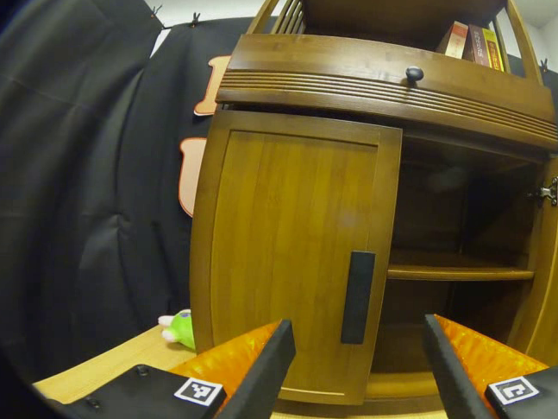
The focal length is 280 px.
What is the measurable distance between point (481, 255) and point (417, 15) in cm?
79.9

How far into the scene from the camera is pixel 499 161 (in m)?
0.361

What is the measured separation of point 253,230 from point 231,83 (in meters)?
0.255

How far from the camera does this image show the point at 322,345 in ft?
1.220

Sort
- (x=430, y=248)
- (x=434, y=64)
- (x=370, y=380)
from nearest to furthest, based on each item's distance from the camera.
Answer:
1. (x=434, y=64)
2. (x=370, y=380)
3. (x=430, y=248)

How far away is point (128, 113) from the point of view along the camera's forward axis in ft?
3.132

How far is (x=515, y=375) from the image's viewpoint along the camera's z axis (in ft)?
0.178

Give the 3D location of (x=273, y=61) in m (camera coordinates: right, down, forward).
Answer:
(-0.023, -0.260, 0.381)

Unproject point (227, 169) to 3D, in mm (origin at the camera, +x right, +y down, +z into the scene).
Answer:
(-77, -63, 394)

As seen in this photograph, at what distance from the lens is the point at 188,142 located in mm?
942

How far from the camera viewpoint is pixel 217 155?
39.5 cm

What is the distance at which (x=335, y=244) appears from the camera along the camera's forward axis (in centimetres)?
36.7

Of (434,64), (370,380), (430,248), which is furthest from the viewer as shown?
(430,248)

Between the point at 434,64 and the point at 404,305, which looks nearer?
the point at 434,64

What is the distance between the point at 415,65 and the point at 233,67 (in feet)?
0.954

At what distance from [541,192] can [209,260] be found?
21.45 inches

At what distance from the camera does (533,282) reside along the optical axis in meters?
0.296

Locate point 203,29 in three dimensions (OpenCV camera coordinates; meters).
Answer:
(-0.435, -0.922, 1.015)

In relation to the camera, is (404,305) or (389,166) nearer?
(389,166)

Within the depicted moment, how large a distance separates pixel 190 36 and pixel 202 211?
114.3 cm

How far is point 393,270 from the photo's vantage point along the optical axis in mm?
361

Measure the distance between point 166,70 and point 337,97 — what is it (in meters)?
1.012

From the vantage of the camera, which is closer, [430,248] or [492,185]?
[492,185]
